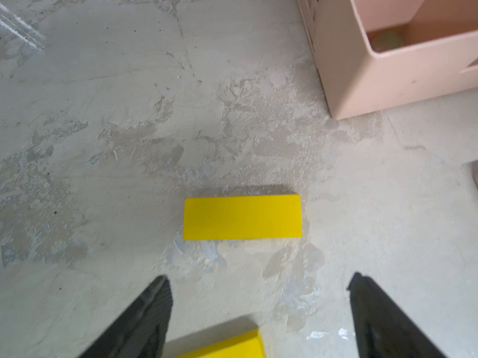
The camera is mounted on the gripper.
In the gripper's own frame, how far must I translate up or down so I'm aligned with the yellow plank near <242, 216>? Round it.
down 4 centimeters
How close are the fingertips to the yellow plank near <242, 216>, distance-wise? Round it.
9 centimeters
